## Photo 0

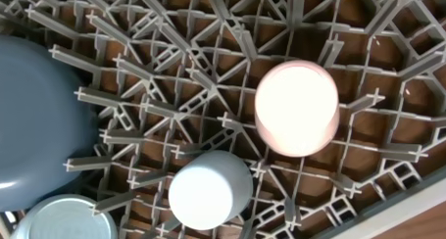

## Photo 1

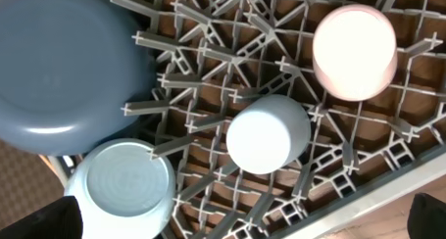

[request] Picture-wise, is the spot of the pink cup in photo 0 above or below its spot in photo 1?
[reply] below
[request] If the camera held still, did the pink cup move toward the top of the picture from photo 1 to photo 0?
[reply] no
